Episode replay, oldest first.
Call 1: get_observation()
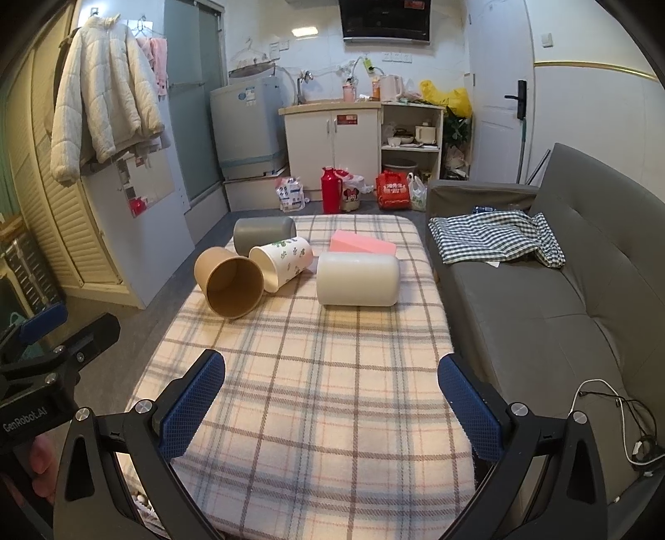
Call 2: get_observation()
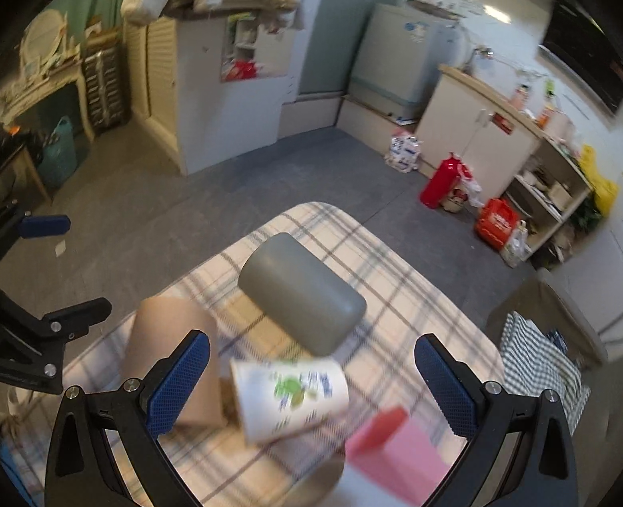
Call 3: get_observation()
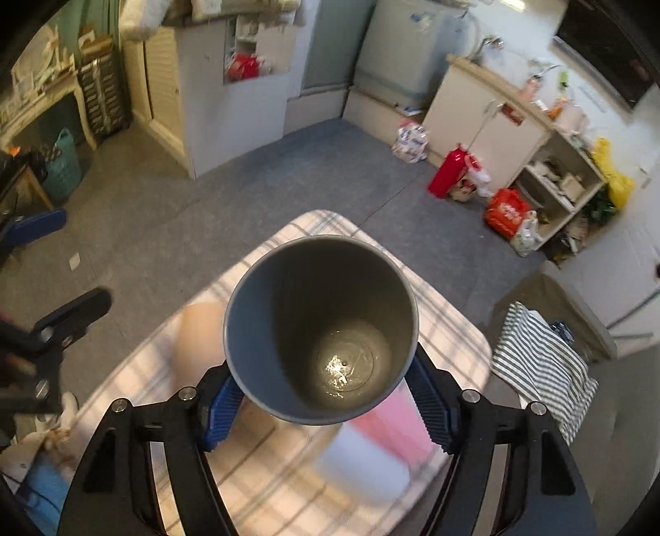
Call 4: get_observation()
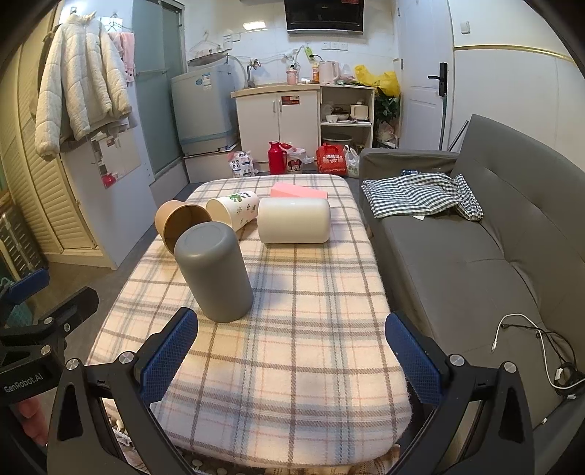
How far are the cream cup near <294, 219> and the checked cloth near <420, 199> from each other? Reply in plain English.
Measured in 3D, the distance from the cream cup near <294, 219> to the checked cloth near <420, 199> is 725 mm.

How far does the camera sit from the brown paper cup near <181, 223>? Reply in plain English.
The z-distance from the camera to the brown paper cup near <181, 223> is 372 mm.

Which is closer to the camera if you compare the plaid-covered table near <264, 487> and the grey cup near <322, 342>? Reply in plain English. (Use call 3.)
Out of the plaid-covered table near <264, 487> and the grey cup near <322, 342>, closest to the camera is the grey cup.

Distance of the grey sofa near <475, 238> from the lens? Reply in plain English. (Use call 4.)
The z-distance from the camera to the grey sofa near <475, 238> is 652 mm.

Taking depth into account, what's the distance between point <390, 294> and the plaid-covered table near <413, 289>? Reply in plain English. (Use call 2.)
The direct distance between point <390, 294> and the plaid-covered table near <413, 289> works out to 38 mm.

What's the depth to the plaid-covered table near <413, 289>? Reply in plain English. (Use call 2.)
The plaid-covered table near <413, 289> is at a depth of 296 mm.

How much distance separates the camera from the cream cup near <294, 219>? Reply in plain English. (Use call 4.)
The picture puts the cream cup near <294, 219> at a depth of 316 mm.

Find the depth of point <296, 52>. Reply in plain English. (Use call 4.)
From the lens, point <296, 52> is about 1609 mm away.

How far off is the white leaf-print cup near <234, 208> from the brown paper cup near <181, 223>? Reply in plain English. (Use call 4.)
In the real scene, the brown paper cup near <181, 223> and the white leaf-print cup near <234, 208> are separated by 111 mm, point to point.

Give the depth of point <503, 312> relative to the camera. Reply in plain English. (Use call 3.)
The distance from the camera to point <503, 312> comes out to 755 mm.

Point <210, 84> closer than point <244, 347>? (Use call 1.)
No.

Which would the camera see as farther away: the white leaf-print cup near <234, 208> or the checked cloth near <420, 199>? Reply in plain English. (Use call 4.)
Of the pair the white leaf-print cup near <234, 208> and the checked cloth near <420, 199>, the one farther out is the checked cloth.

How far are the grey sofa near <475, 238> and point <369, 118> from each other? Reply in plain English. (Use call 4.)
Going straight from the grey sofa near <475, 238> to point <369, 118> covers 1600 mm.

